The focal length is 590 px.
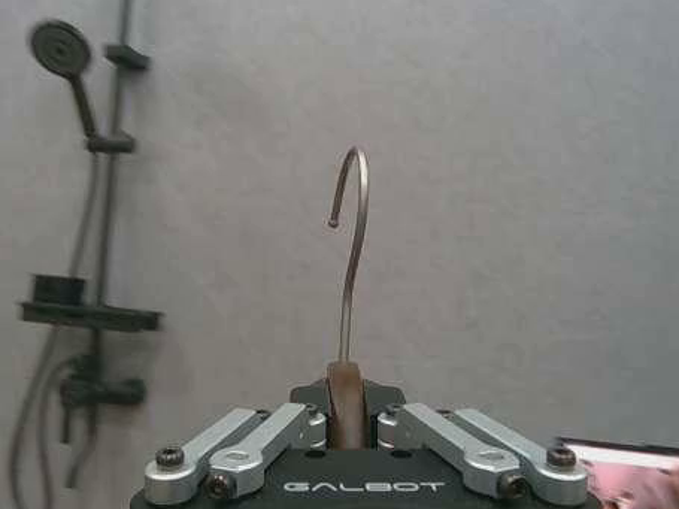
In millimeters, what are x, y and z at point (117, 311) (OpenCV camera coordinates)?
(-453, 116, 1170)

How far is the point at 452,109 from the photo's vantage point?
3.870ft

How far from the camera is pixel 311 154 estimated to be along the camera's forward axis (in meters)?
1.228

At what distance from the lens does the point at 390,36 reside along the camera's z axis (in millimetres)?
1210

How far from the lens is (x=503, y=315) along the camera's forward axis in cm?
114.3

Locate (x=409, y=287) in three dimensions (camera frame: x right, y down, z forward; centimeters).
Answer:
(14.0, 6.6, 117.7)

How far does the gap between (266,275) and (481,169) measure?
48.6 cm

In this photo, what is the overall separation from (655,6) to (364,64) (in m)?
0.555

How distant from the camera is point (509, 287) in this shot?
1.144 m

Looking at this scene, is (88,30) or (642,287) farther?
(88,30)

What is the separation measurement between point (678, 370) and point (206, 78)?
3.638ft

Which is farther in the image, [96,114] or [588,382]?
[96,114]

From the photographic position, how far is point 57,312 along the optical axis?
116.8 centimetres

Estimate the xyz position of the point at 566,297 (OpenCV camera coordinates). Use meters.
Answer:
(0.430, 0.083, 1.124)

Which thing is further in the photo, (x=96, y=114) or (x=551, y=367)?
(x=96, y=114)

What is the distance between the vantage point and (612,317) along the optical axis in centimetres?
110.9

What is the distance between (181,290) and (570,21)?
95.9 cm

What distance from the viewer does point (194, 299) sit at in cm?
125.7

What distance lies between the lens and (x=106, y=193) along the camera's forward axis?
49.11 inches

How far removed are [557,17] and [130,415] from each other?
3.974 ft

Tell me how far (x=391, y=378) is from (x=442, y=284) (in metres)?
0.214
